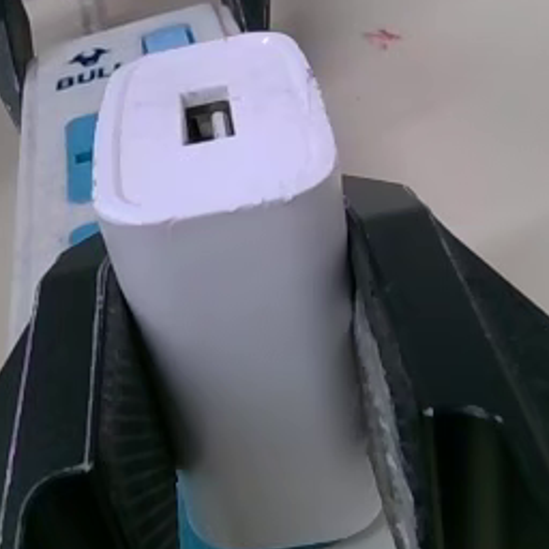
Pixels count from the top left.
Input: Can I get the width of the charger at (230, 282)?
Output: 1.9 centimetres
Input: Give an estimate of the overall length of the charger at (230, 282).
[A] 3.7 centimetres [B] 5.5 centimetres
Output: B
